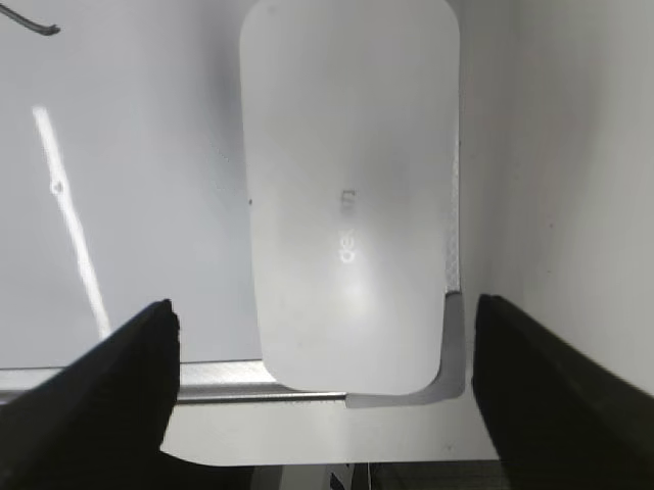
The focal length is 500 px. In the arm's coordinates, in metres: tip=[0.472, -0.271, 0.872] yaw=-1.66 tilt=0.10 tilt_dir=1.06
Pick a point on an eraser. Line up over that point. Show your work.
Eraser: at (354, 194)
Where the gripper would land: (334, 254)
Gap right in the image ≈ 0.005 m
Gap up in the image ≈ 0.020 m
Image right, in the arm's axes = (cos(yaw), sin(yaw)) = (cos(-1.66), sin(-1.66)) = (-0.089, -0.996)
Image up, in the arm's axes = (-sin(yaw), cos(yaw)) = (0.996, -0.089)
Move = gap right × image right + gap up × image up = 0.005 × (-0.089, -0.996) + 0.020 × (0.996, -0.089) = (0.019, -0.007) m
Goal = tip + move = (0.472, -0.271) + (0.019, -0.007) = (0.491, -0.278) m
Length of the move = √(0.019² + (-0.007)²) = 0.02025 m
Already lined up (within 0.02 m)? 0.02025 ≥ 0.02, so no
